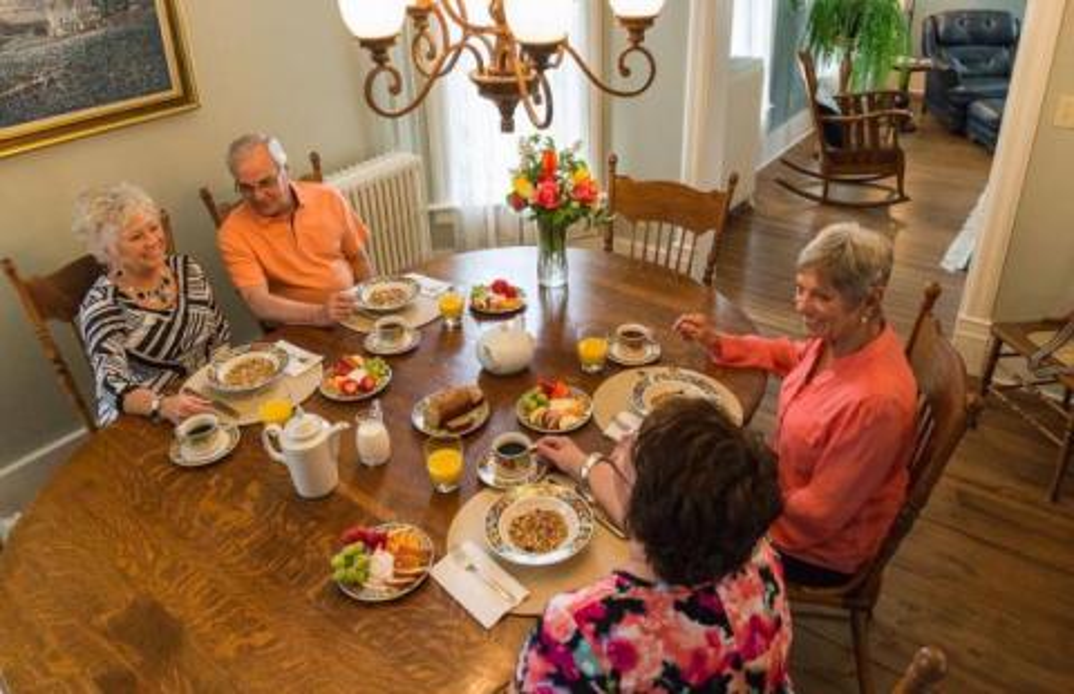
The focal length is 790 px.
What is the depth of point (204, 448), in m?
1.792
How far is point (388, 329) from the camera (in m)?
2.176
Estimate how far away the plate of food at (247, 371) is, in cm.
207.2
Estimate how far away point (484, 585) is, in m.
1.424
